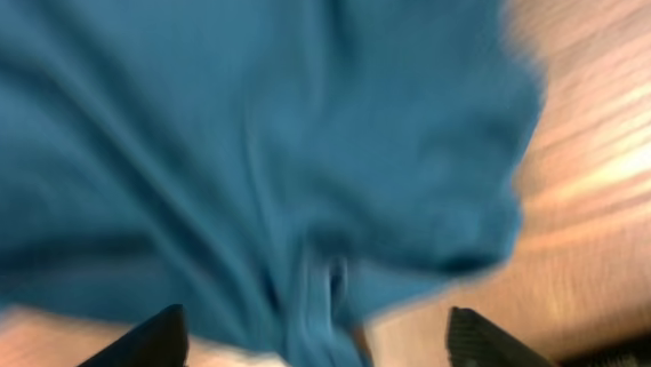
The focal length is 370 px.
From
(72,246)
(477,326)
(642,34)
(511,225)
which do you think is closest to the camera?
(477,326)

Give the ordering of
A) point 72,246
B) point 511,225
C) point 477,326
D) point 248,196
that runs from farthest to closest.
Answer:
point 72,246, point 248,196, point 511,225, point 477,326

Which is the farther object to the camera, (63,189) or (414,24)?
(63,189)

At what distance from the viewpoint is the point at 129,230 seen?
27.5cm

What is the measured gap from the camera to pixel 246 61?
0.716ft

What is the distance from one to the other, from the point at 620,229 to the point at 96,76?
0.337m

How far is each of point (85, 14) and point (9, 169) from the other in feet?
0.451

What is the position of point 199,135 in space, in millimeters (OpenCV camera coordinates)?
(-82, -31, 240)

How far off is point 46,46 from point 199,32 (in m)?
0.106

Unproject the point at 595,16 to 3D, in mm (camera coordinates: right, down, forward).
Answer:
(134, -83, 182)

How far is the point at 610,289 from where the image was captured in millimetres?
232

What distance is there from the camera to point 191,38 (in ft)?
0.716

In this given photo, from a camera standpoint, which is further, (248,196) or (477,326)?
(248,196)

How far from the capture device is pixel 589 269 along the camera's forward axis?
0.230m

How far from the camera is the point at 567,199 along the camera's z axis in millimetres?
216

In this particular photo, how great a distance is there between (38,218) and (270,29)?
0.772ft

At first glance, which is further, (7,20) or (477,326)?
(7,20)

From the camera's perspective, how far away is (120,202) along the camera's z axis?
0.877 feet

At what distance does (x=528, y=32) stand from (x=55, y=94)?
290mm

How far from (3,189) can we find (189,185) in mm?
154

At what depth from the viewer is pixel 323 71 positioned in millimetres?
214

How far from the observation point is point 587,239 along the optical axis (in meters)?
0.223

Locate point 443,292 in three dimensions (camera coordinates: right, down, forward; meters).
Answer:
(0.081, 0.074, 0.251)
